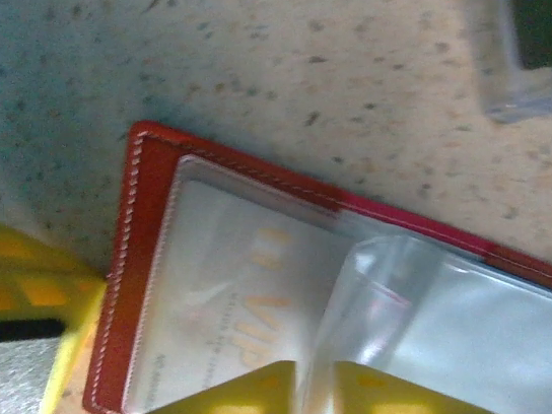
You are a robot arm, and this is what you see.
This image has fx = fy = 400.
Forward gap along the tool axis between gripper tips and the pale credit card at [237, 290]? Round it.
Around 0.03 m.
Forward gap along the tool axis between gripper tips and the holder at [146, 279]? Round it.
Around 0.03 m.
alignment move for the holder at [146, 279]? Round it.
Left: 0.05 m, up: 0.01 m.
